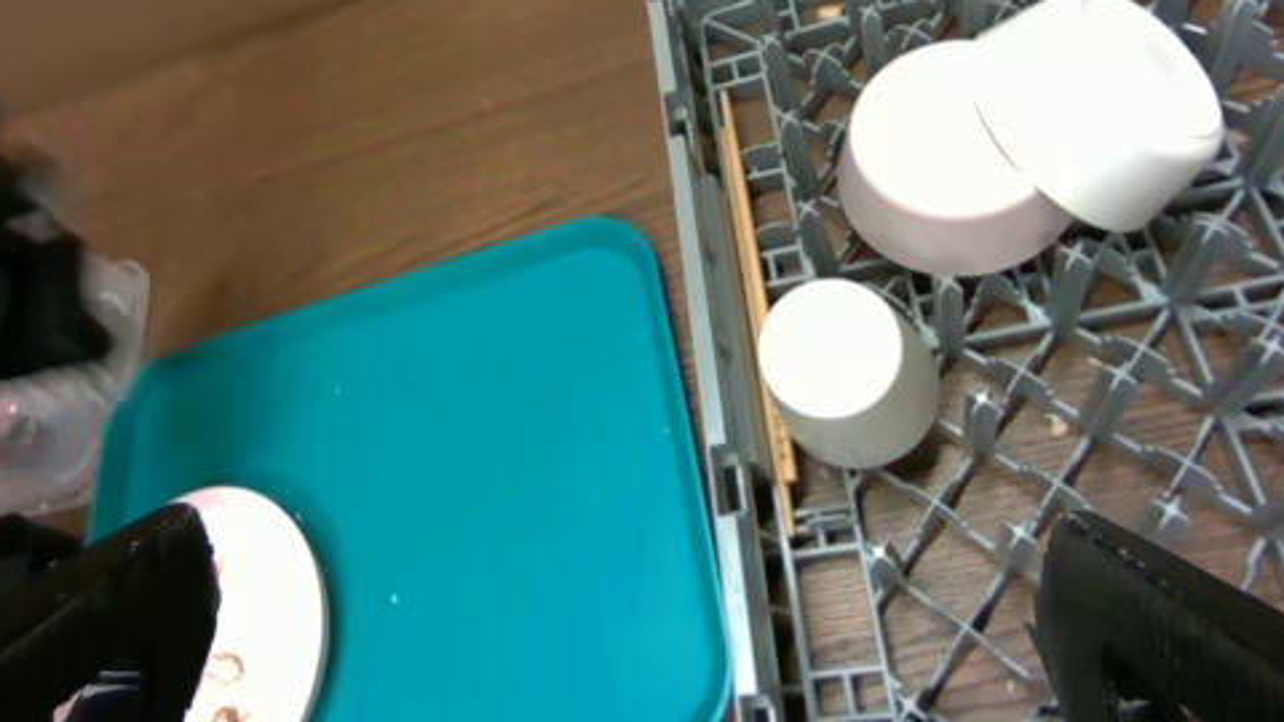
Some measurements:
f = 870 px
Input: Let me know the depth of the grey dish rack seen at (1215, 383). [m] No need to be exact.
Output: The grey dish rack seen at (1215, 383) sits about 0.38 m away.
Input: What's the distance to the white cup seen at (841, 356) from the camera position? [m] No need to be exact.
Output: I'd say 0.34 m.
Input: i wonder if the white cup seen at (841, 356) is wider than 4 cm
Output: Yes.
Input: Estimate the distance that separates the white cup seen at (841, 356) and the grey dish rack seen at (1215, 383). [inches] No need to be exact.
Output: Somewhere around 7 in.
